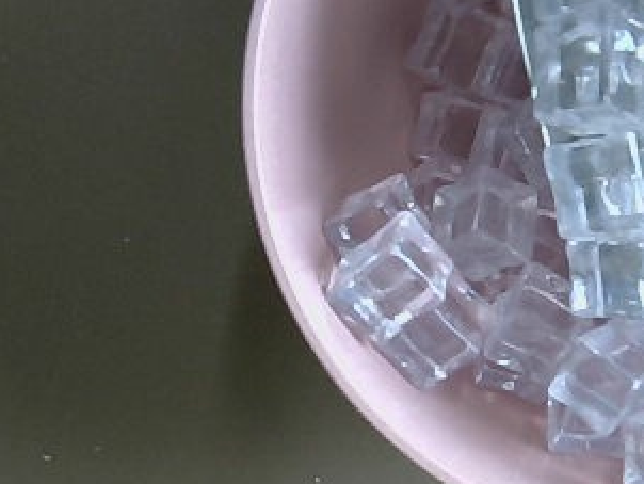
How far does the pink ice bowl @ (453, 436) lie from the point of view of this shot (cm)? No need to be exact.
It's 24 centimetres away.
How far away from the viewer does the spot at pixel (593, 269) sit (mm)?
It's 234 millimetres away.
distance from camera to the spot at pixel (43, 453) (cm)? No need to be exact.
Maybe 32 centimetres.
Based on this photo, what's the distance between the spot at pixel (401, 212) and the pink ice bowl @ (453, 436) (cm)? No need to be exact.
Straight line: 6 centimetres.
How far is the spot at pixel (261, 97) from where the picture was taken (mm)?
About 225 millimetres from the camera.
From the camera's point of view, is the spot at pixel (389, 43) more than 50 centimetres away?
No
